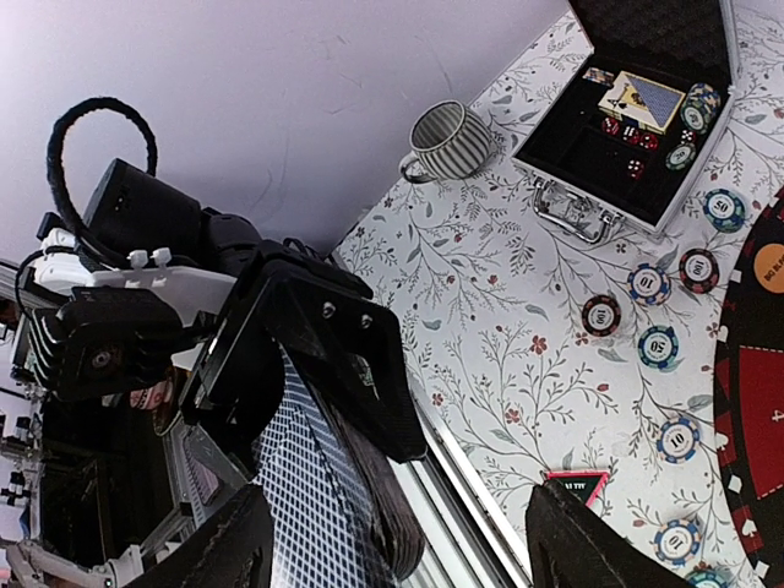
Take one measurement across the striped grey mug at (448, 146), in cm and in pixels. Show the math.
Actual size ≈ 10.4 cm
Opposite edges: (412, 134), (486, 160)
Size in the image = sqrt((486 - 412)^2 + (160 - 134)^2) = 78 px
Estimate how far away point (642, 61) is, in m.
0.390
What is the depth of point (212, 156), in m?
0.550
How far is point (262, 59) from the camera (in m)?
0.493
